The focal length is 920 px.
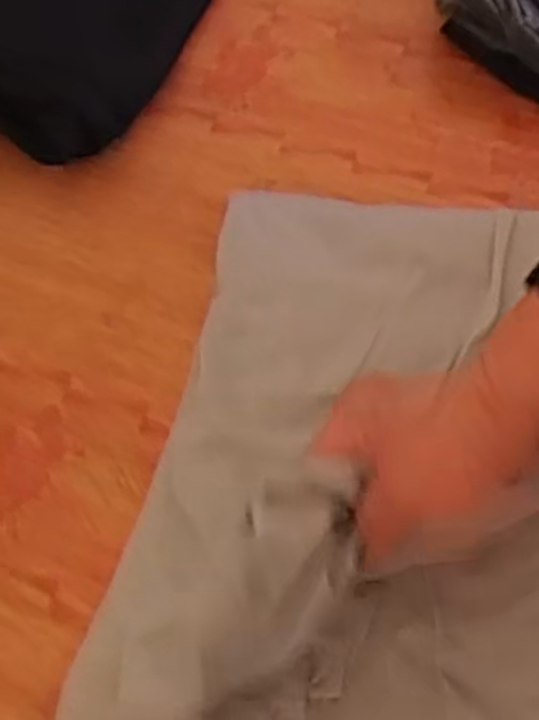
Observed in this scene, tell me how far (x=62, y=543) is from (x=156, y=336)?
0.12m

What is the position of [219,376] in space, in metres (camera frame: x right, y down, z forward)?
(-0.026, 0.007, 0.491)

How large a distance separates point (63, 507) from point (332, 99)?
0.30 meters

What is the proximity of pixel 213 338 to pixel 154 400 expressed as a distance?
0.05 meters

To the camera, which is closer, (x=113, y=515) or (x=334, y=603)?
(x=334, y=603)

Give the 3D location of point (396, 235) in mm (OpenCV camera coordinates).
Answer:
(73, -72, 524)

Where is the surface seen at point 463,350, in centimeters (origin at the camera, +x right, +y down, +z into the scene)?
(10.1, -0.6, 48.3)

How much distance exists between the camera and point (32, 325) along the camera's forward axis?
1.795ft

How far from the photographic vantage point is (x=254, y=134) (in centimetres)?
59.2

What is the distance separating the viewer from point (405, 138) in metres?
0.57

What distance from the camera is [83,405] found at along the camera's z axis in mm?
525

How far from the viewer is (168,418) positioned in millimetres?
522

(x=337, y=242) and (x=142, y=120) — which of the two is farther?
(x=142, y=120)

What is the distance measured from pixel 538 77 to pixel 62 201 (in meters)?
0.31

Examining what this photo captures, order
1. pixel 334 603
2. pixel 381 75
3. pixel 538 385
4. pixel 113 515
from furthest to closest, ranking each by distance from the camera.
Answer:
1. pixel 381 75
2. pixel 113 515
3. pixel 334 603
4. pixel 538 385

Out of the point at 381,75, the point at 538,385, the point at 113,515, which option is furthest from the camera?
the point at 381,75

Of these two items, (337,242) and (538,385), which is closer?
(538,385)

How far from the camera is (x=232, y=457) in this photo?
462 mm

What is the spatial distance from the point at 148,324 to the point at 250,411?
103 mm

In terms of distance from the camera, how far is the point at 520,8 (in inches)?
20.69

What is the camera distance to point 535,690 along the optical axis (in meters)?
0.42

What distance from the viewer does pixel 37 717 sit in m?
0.46

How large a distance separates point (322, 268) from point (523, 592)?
0.20 meters
